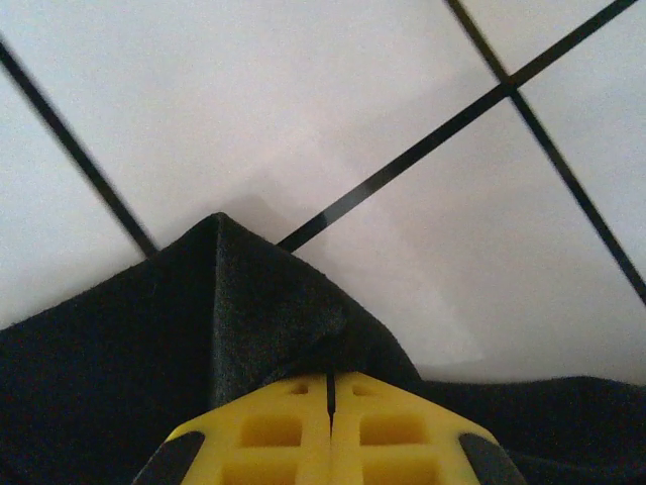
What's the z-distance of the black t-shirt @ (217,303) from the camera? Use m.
Approx. 0.089m
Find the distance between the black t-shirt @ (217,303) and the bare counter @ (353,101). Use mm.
Approx. 60mm
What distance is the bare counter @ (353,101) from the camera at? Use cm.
Approx. 10.1cm
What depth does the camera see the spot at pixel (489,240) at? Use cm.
Approx. 10.5cm
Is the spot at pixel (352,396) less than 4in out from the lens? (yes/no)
Yes
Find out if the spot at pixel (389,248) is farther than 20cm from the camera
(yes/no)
No
